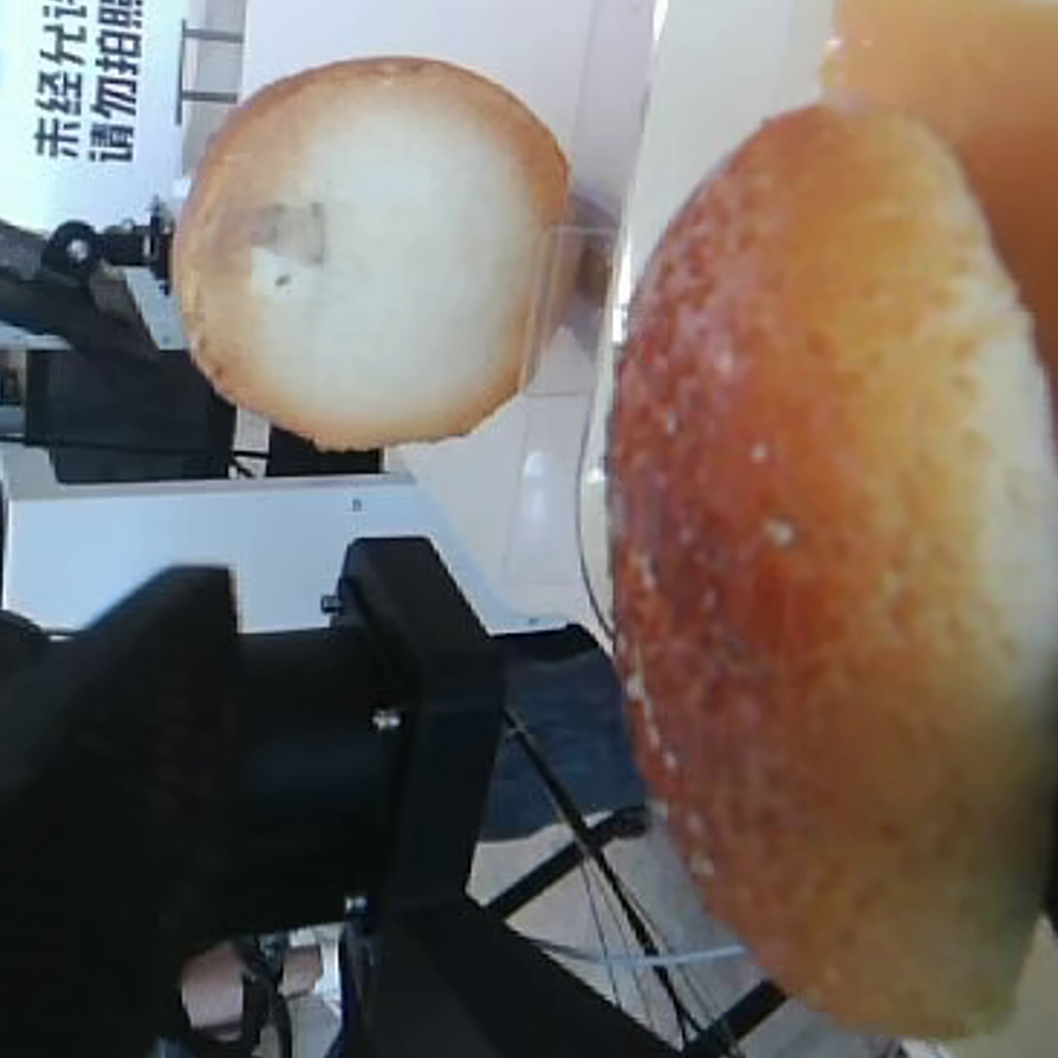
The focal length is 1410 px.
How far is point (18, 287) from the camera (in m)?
1.106
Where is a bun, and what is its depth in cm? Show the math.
Position in the image: (374, 209)
Opposite edges: (314, 440), (414, 60)
Apparent size = √((414 − 314)² + (440 − 60)²) = 393 px
Physical size ≈ 9.0 cm
Depth = focal length × physical size / apparent size = 1410 × 9.0 / 393 = 32.3 cm
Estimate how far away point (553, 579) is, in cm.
36.2
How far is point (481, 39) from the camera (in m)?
0.430
